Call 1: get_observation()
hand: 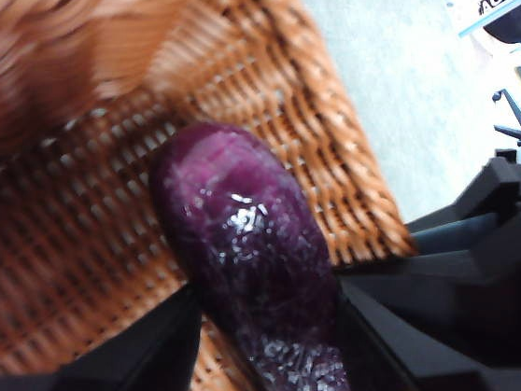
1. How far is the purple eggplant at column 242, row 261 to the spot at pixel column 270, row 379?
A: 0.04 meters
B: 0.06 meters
A: 0.04 meters
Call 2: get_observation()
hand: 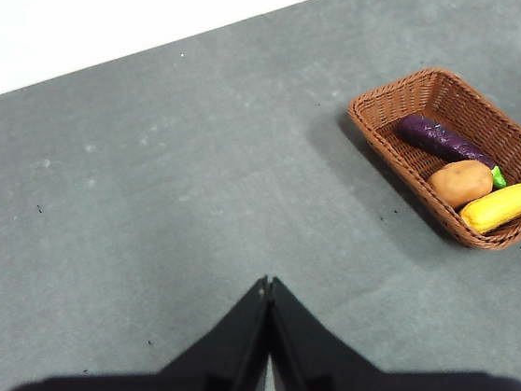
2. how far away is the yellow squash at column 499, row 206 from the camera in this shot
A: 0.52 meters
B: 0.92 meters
A: 0.52 meters
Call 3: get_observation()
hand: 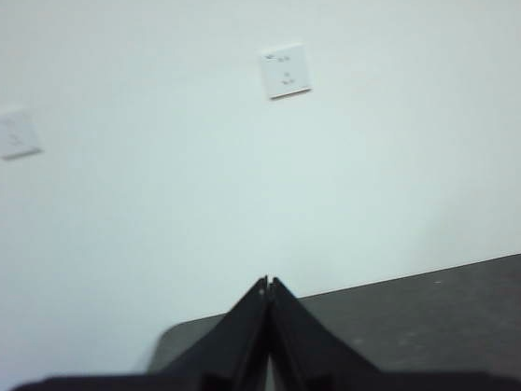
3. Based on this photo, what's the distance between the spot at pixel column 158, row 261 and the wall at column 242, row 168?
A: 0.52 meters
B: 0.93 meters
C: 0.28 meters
C: 0.28 meters
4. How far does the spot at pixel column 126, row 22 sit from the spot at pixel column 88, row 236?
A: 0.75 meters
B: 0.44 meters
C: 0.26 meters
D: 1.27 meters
B: 0.44 meters
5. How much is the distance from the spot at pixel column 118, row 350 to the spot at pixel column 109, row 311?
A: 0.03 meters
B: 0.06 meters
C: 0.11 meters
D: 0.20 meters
C: 0.11 meters
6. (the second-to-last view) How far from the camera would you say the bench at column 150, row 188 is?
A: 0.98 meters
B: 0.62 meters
B: 0.62 meters
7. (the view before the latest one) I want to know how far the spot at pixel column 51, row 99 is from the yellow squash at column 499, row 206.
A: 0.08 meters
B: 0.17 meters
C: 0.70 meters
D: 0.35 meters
C: 0.70 meters
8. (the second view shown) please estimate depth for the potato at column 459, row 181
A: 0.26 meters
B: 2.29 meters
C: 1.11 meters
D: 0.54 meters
D: 0.54 meters
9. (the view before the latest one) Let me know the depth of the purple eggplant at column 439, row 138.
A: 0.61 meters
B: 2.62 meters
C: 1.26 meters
A: 0.61 meters
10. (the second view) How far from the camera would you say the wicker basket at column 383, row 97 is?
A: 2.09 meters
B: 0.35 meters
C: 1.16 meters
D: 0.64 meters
D: 0.64 meters
